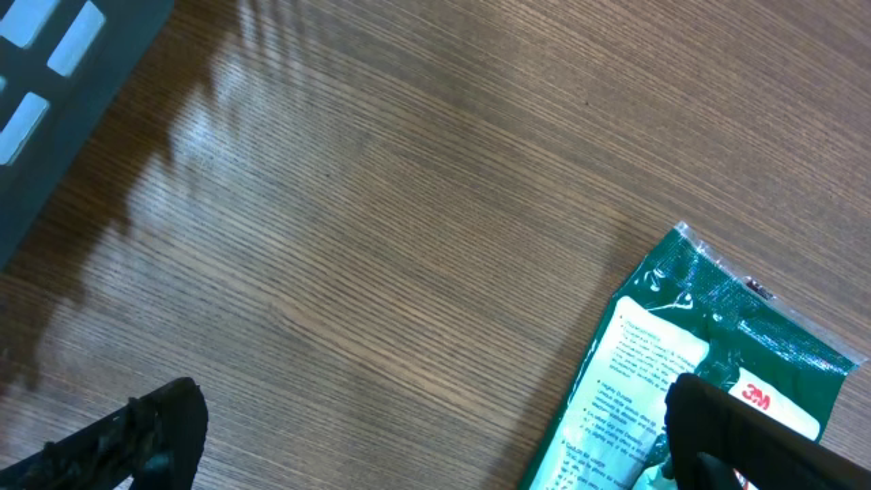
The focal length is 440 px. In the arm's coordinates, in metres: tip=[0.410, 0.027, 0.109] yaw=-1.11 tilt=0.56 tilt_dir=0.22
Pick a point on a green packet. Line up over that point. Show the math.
Green packet: pixel (694, 320)
Going straight down, the gripper lands at: (398, 336)
Error right in the picture ≈ 0.153 m
Error up in the picture ≈ 0.009 m
Picture right, in the arm's axes = (cos(yaw), sin(yaw)) = (cos(-1.11), sin(-1.11)) = (0.445, -0.896)
Picture up, in the arm's axes = (-sin(yaw), cos(yaw)) = (0.896, 0.445)
Move = error right × picture right + error up × picture up = 0.153 × (0.445, -0.896) + 0.009 × (0.896, 0.445) = (0.076, -0.133) m
New position = tip + move = (0.410, 0.027) + (0.076, -0.133) = (0.486, -0.106) m
Distance to move = √(0.076² + (-0.133)²) = 0.153 m
Already lined up (within 0.02 m)? 0.153 ≥ 0.02, so no
